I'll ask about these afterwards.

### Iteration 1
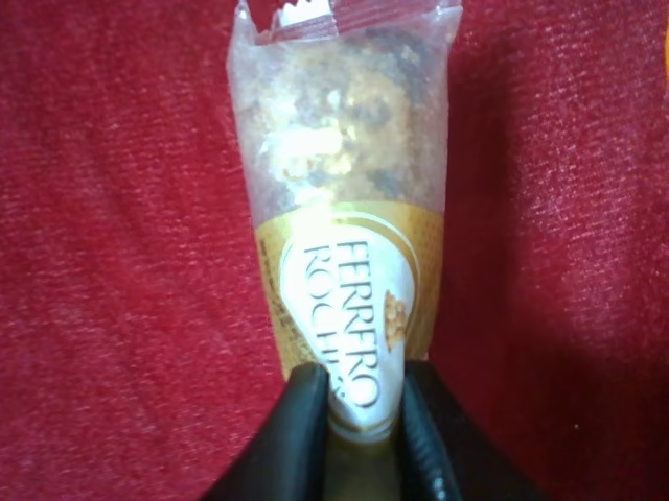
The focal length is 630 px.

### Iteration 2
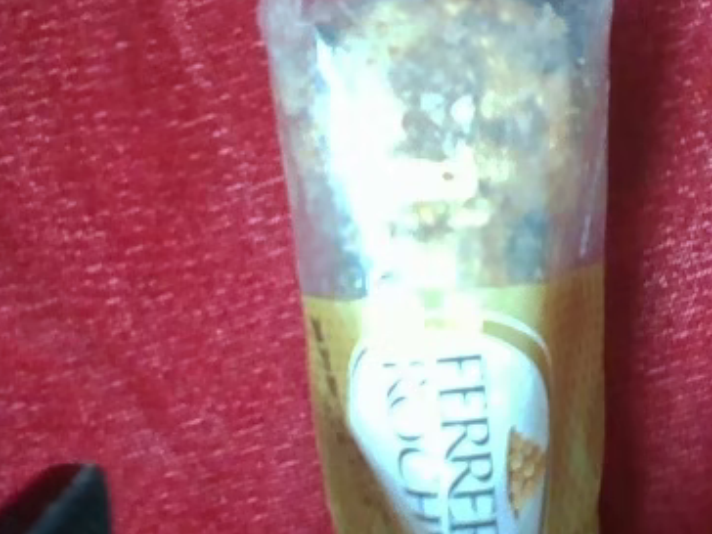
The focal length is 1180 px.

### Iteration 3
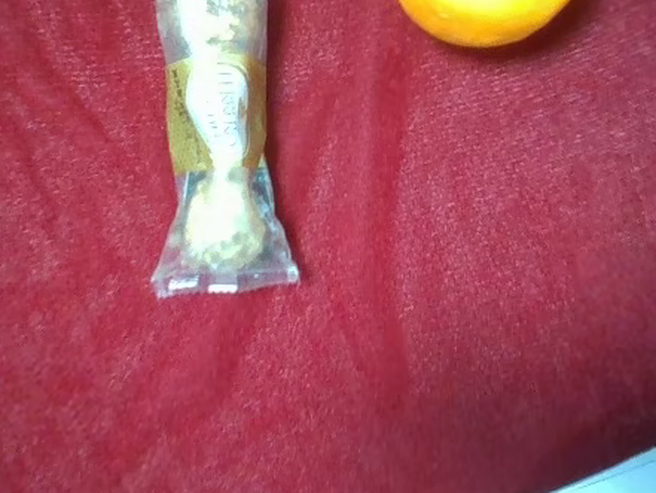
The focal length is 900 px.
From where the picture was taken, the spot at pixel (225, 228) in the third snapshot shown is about 0.335 m away.
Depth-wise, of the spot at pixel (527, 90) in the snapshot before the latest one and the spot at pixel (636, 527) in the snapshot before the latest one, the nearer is the spot at pixel (527, 90) in the snapshot before the latest one.
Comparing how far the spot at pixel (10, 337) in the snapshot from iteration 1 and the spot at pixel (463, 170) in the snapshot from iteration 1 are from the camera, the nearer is the spot at pixel (463, 170) in the snapshot from iteration 1.
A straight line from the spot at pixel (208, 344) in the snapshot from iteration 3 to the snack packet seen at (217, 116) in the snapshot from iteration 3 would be 0.097 m long.
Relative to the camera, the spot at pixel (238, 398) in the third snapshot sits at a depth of 0.371 m.
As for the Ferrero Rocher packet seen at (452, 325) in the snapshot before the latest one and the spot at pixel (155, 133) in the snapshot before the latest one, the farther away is the spot at pixel (155, 133) in the snapshot before the latest one.
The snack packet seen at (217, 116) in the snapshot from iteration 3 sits 0.326 m from the camera.
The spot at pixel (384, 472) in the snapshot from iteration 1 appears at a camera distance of 0.089 m.
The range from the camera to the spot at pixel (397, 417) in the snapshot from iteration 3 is 0.381 m.
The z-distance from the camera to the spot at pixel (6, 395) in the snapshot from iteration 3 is 0.358 m.
